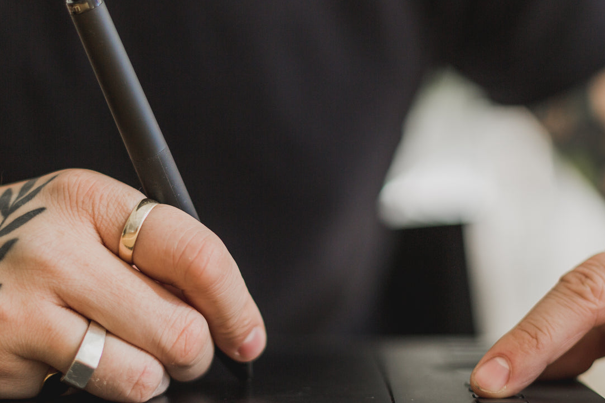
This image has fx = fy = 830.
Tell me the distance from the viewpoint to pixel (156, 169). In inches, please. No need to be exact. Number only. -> 10
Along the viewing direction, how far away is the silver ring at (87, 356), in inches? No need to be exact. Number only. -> 10
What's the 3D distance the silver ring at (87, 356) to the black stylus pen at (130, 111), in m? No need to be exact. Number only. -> 0.07
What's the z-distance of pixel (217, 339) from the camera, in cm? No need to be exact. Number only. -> 27
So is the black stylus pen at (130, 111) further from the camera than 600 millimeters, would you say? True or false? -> false
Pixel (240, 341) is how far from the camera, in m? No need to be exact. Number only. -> 0.27
